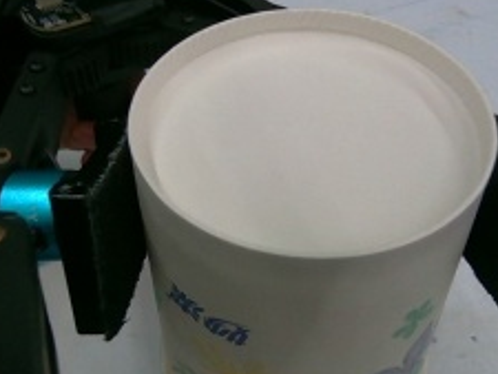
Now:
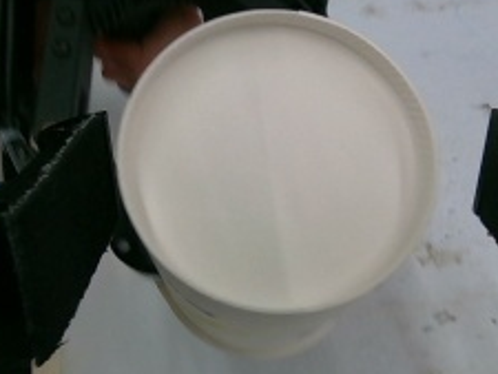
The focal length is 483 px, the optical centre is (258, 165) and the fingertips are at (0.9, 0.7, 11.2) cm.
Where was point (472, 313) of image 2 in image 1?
[452, 332]
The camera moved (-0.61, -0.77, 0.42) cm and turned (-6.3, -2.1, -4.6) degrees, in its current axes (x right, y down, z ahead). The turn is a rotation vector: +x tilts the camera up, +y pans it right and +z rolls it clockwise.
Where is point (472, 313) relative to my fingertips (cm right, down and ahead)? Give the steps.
Match in image 1: (452, 332)
Lens distortion: small
Corrected for the turn = (452, 332) rotated by (6.3, 2.1, 4.6) degrees = (454, 292)
Shift in y = 292 - 313 = -21 px
Pixels from centre = 292 - 165 = 127 px
Depth = (focal length · move down - pixels from centre · move ahead) / shift = (483 · (-0.77) - 127 · 0.42) / (-21) = (-371.91 - 53.34) / (-21) = -425.25 / (-21) = 20.2 cm
Right of the camera = (x - centre x) · depth / focal length = (472 - 258) · 20.2 / 483 = 8.9 cm
Down from the camera = (y - centre y) · depth / focal length = (313 - 165) · 20.2 / 483 = 6.2 cm
From the fingertips = (right, down, depth) - fingertips = (8.9, 6.2, 20.2) - (0.9, 0.7, 11.2) = (8.0, 5.5, 9.0) cm
Between the fingers? no
